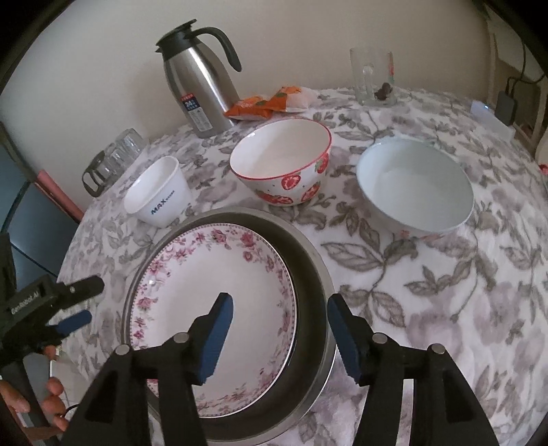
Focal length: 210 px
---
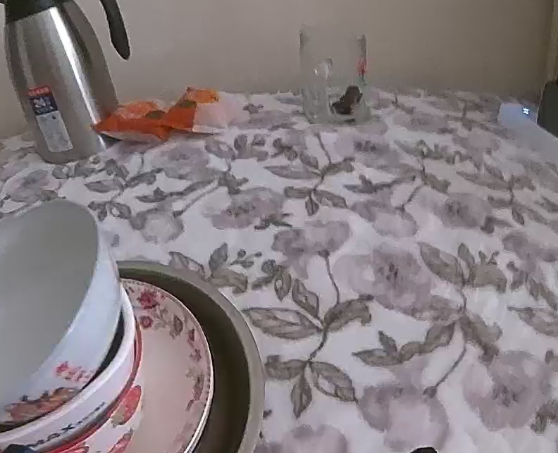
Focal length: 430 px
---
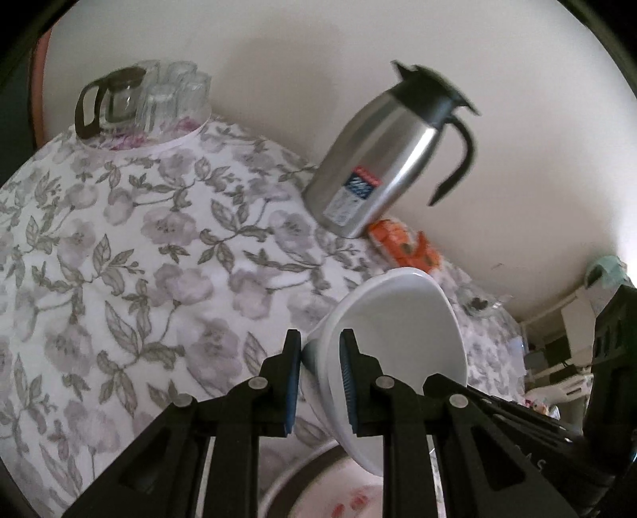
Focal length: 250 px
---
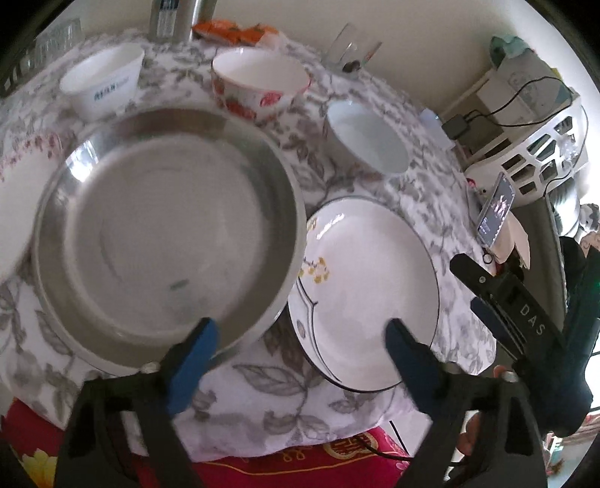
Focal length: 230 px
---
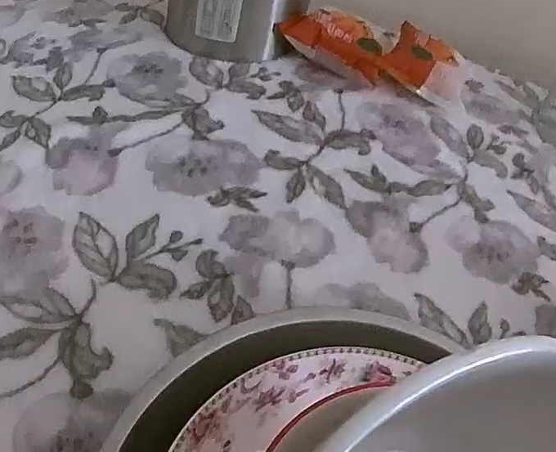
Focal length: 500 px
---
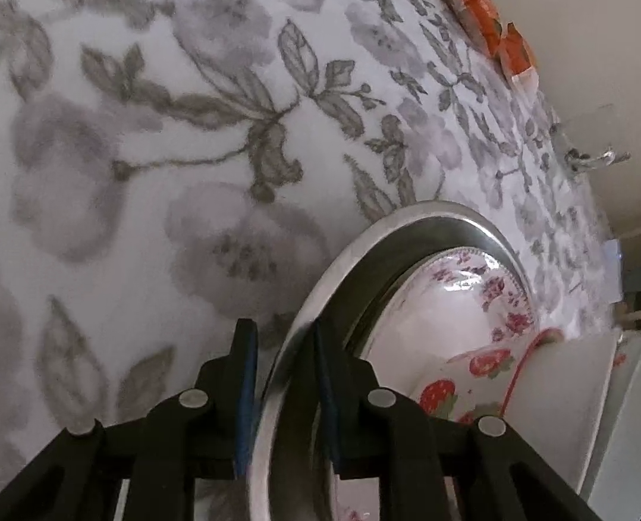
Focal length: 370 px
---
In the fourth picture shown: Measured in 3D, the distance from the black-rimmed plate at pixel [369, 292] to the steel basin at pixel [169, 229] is one hundred ninety-four millimetres.
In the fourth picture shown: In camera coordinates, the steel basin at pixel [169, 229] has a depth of one hundred sixty-six millimetres.
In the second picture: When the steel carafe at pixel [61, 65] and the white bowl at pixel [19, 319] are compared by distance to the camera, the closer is the white bowl.
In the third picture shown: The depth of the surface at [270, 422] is sixty-five millimetres.
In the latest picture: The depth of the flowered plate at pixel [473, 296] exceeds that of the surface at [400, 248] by fifty millimetres.
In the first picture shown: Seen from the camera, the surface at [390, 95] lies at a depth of two hundred eighty-eight millimetres.
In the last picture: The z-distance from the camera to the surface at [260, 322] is one hundred forty-seven millimetres.
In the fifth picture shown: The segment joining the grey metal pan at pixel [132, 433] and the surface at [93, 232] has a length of one hundred thirty-nine millimetres.
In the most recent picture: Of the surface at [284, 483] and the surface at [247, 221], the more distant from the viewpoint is the surface at [247, 221].
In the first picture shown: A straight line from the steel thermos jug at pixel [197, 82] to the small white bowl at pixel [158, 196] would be two hundred fifty-nine millimetres long.
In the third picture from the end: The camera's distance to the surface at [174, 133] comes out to one hundred seventy-seven millimetres.
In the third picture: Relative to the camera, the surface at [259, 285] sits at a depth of two hundred seventy-four millimetres.
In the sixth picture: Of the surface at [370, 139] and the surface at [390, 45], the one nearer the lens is the surface at [370, 139].
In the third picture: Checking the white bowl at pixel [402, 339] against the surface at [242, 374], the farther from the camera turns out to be the surface at [242, 374].
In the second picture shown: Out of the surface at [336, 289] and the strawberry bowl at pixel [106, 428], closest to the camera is the strawberry bowl at pixel [106, 428].
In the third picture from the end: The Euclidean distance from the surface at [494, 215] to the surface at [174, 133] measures five hundred fifty-five millimetres.
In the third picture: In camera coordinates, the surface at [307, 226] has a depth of three hundred fifty-four millimetres.
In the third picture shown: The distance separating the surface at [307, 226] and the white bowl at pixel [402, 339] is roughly two hundred thirty-five millimetres.
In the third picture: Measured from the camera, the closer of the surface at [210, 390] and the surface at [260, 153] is the surface at [210, 390].
